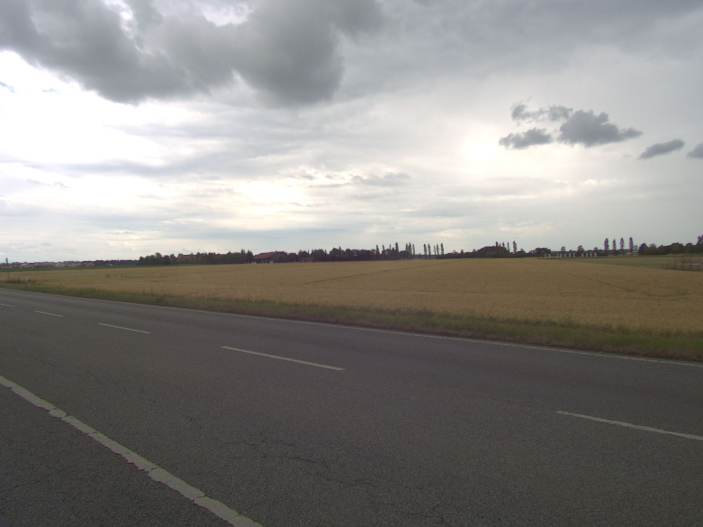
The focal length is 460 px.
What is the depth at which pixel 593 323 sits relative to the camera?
39.0 ft

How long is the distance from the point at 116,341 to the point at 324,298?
1206 cm

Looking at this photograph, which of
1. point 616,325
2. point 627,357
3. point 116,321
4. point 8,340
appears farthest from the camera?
point 116,321

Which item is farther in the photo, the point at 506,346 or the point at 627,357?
the point at 506,346

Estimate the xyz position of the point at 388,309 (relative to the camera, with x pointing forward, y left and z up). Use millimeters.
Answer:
(15868, -1240, -1541)

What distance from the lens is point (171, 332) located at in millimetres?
10703

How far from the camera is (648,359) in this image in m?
7.53

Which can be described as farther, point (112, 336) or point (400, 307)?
point (400, 307)

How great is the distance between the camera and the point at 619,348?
8298 mm

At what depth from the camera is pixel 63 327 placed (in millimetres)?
11826

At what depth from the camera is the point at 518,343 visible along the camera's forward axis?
9190 mm

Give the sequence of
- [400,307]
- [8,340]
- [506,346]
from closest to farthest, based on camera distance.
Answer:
[506,346]
[8,340]
[400,307]

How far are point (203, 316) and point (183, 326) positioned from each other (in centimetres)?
295

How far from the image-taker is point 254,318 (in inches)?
553

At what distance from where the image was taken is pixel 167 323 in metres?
12.6

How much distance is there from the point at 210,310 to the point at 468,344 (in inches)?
405

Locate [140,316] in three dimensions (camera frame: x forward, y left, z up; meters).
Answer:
(14.64, 6.88, -1.68)

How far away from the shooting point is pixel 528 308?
15.3 metres

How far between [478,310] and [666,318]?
479 cm

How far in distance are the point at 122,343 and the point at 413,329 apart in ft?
21.0

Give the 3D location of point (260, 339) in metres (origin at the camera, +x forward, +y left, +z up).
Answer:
(9.79, 1.95, -1.58)

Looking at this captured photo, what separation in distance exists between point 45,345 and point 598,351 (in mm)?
10365

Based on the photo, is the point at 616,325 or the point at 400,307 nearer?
the point at 616,325
